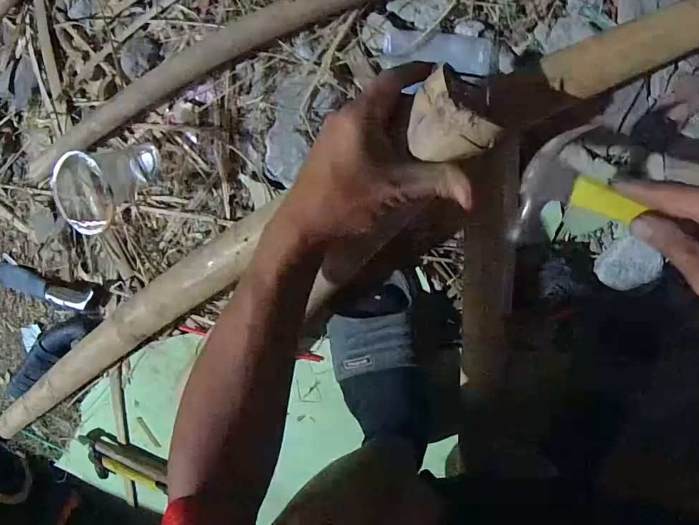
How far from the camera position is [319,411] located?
1.960ft

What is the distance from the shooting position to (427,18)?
1.247 ft

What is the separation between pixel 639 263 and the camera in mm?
414

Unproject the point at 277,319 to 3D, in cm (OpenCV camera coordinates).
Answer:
(-5.0, 3.8, 29.5)

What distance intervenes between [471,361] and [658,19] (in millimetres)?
427

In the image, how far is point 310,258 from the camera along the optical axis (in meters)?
0.300

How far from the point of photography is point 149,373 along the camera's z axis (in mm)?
635

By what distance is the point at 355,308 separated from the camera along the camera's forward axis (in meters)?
0.490

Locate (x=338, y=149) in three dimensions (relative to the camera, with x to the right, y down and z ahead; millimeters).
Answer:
(-9, -74, 283)

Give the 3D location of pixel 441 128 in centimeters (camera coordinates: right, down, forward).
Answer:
(6.1, -9.2, 28.6)

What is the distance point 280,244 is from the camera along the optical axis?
286 mm

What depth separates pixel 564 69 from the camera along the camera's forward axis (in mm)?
322

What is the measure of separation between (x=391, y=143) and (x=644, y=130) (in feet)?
0.985

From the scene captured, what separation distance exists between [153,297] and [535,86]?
19.39 inches

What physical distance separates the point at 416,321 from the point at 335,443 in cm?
26.7

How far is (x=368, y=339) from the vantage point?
479mm

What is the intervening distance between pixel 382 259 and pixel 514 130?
0.195 metres
